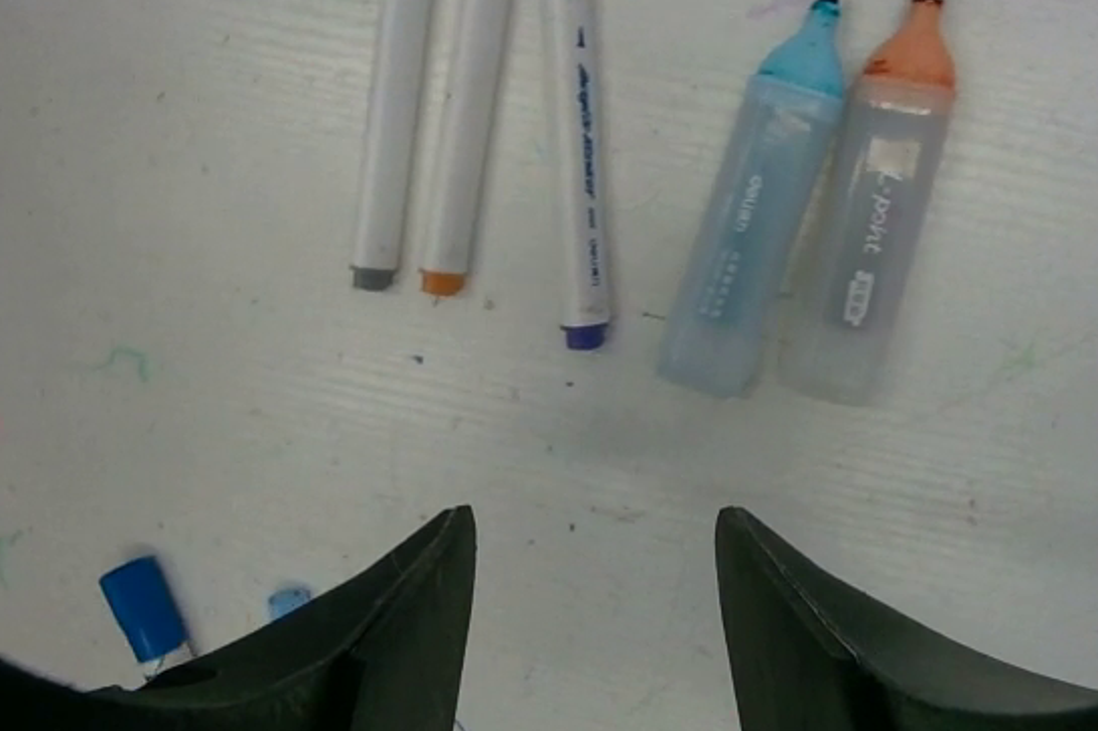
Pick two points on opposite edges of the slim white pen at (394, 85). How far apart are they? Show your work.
True size ≈ 1.2 cm
Edge pixels: (371, 83), (419, 89)
Size in the image = √((419 − 371)² + (89 − 83)²) = 48 px
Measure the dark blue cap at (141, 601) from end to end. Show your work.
True size ≈ 3.2 cm
Edge pixels: (124, 564), (165, 654)
Size in the image = √((165 − 124)² + (654 − 564)²) = 99 px
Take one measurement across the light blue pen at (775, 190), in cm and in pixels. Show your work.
True size ≈ 2.2 cm
Edge pixels: (720, 173), (807, 201)
Size in the image = √((807 − 720)² + (201 − 173)²) = 91 px
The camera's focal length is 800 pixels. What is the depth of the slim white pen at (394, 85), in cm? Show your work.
Depth = focal length × true size ÷ size in the image = 800 × 1.2 ÷ 48 = 20.0 cm
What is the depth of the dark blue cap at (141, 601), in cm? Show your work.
Depth = focal length × true size ÷ size in the image = 800 × 3.2 ÷ 99 = 25.9 cm
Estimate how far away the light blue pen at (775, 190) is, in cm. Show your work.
Depth = focal length × true size ÷ size in the image = 800 × 2.2 ÷ 91 = 19.3 cm
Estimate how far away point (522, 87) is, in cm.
21.0
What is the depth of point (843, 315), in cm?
19.6
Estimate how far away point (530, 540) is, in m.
0.23
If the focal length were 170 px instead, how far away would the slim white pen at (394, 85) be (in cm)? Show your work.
Depth = focal length × true size ÷ size in the image = 170 × 1.2 ÷ 48 = 4.2 cm
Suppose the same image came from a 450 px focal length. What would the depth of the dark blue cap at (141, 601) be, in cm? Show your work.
Depth = focal length × true size ÷ size in the image = 450 × 3.2 ÷ 99 = 14.5 cm
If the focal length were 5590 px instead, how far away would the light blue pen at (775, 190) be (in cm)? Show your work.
Depth = focal length × true size ÷ size in the image = 5590 × 2.2 ÷ 91 = 135.1 cm
